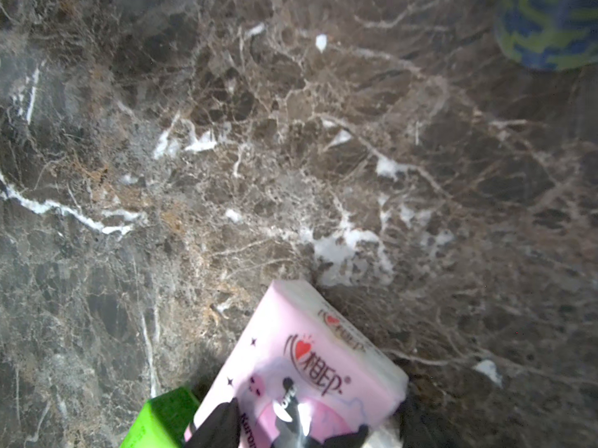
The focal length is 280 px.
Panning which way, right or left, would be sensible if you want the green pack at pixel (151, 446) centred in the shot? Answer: Left.
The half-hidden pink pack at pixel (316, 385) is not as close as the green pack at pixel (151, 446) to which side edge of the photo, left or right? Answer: Left.
